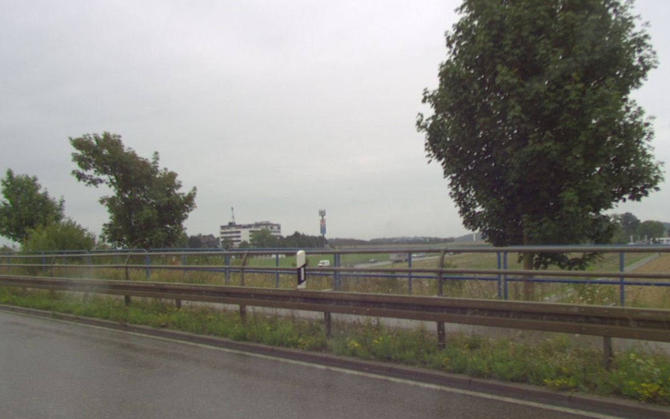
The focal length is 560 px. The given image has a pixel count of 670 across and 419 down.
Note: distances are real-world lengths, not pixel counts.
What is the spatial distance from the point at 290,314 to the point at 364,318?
64.1 inches

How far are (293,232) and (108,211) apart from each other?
18.0 m

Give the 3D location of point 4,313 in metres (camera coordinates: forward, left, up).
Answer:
(14.79, 8.71, -2.67)

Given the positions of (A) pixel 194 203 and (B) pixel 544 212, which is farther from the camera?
(A) pixel 194 203

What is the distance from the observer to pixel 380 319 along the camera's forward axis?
7984 mm

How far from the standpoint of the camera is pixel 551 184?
36.7 ft

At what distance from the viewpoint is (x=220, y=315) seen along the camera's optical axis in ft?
34.2

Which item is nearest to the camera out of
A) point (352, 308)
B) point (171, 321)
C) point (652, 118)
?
point (352, 308)

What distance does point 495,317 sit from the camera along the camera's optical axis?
20.0ft

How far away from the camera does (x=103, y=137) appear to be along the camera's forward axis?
921 inches

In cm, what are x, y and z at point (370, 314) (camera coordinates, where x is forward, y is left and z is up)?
(705, -46, -129)

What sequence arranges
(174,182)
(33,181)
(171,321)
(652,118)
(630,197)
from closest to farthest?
(171,321), (652,118), (630,197), (174,182), (33,181)

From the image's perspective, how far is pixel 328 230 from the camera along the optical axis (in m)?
8.34

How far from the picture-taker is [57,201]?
33.6 m

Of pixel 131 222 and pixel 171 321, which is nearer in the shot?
pixel 171 321

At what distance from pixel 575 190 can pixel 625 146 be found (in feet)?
4.78

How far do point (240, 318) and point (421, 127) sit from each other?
19.9ft

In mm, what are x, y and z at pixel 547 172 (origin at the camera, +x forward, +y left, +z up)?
(11264, -4288, 727)

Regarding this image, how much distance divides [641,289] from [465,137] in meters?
4.75

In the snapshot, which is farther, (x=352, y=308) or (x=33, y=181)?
(x=33, y=181)

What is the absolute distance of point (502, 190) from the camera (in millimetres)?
13622

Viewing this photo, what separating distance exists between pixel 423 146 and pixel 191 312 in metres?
6.34

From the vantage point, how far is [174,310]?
11.4 m
